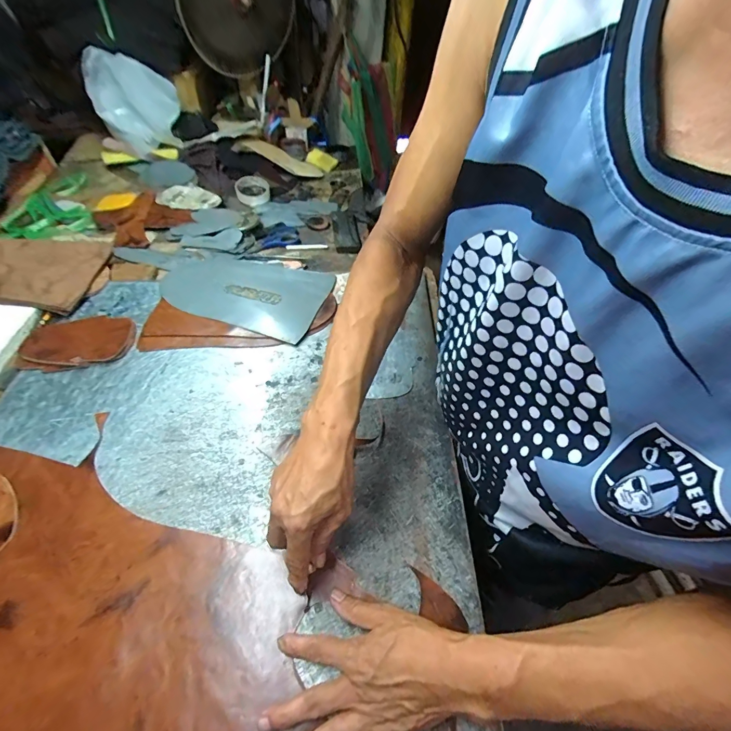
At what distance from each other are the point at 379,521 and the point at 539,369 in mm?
251

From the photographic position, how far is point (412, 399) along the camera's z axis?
1.646 feet

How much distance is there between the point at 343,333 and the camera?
37.2 centimetres

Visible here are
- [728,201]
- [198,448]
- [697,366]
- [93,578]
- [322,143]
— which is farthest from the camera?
[322,143]

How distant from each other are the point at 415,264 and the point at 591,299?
0.759 feet

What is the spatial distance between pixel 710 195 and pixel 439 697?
1.154 feet

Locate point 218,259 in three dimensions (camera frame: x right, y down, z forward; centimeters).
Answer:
(-30.3, -21.7, 73.9)

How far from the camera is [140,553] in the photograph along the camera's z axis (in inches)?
15.12

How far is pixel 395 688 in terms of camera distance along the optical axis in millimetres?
283

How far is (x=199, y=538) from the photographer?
39.3 centimetres

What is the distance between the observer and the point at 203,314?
1.987 feet

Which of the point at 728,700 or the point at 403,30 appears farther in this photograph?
the point at 403,30

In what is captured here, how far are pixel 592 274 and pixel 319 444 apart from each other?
248 mm

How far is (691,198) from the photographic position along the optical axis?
0.465 feet

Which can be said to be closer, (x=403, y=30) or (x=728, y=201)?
(x=728, y=201)

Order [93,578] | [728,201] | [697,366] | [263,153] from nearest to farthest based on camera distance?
[728,201], [697,366], [93,578], [263,153]

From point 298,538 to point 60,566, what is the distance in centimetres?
27.3

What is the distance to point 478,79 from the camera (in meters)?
0.24

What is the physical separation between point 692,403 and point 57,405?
672 millimetres

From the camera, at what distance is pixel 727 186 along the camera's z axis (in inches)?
5.29

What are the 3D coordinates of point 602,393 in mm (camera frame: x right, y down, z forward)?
(142, 17, 215)

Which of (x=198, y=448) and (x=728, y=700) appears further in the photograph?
(x=198, y=448)

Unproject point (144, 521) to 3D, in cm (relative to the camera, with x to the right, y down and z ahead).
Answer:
(-24.9, 17.6, 40.6)
